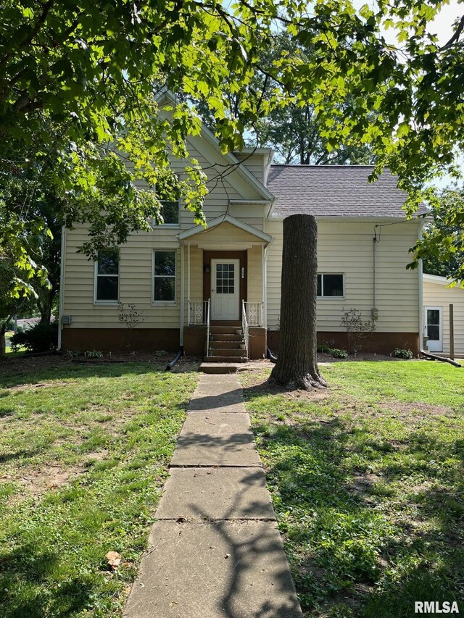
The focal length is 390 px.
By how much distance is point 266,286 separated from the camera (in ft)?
44.8

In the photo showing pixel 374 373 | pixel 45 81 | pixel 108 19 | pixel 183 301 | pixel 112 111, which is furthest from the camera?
pixel 183 301

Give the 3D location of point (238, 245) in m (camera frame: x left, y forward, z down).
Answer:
(-0.23, 13.02, -2.10)

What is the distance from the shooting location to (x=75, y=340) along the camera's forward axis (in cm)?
1351

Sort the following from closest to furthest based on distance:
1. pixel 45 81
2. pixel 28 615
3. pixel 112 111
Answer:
pixel 28 615
pixel 45 81
pixel 112 111

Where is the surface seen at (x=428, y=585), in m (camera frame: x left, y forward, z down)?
(-1.13, 2.27, 1.59)

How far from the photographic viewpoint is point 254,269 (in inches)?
544

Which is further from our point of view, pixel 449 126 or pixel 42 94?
pixel 449 126

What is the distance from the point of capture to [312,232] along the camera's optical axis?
8000 mm

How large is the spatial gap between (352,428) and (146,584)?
3.61 metres

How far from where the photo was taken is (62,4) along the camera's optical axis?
2.91 meters

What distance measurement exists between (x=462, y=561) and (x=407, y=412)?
12.3 ft

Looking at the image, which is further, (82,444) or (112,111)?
(112,111)

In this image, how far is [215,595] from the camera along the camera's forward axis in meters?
2.14

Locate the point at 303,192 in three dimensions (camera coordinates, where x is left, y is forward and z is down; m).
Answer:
(-2.98, 16.47, -4.87)

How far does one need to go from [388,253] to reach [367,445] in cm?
1173

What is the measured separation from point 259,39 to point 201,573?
4.71 meters

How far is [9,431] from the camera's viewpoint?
204 inches

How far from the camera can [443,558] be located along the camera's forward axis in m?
2.54

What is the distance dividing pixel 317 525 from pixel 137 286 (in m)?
11.8

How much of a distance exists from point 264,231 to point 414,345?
699cm

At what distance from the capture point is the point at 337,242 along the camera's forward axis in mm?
14773

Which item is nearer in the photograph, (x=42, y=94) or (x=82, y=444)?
(x=42, y=94)
